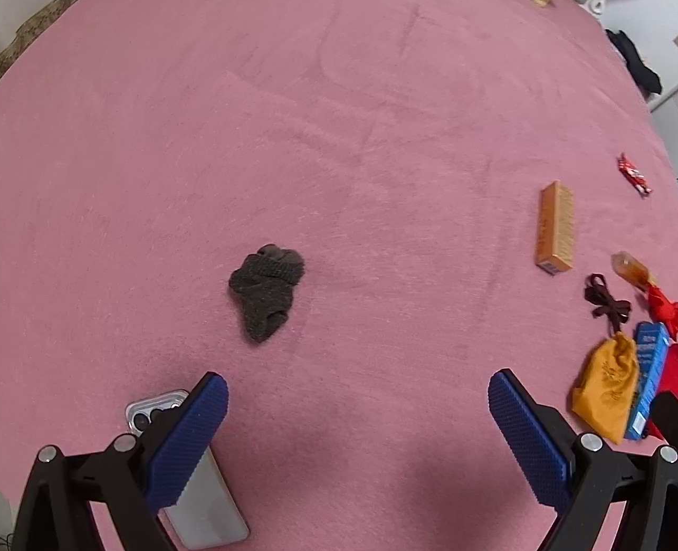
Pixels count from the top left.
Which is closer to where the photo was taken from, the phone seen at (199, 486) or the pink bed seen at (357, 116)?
The phone.
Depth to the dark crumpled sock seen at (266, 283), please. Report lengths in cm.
25.2 centimetres.
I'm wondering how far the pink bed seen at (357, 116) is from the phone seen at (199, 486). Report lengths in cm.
43.3 centimetres.
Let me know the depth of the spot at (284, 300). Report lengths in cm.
25.4 centimetres.
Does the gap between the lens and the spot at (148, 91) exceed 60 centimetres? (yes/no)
No.
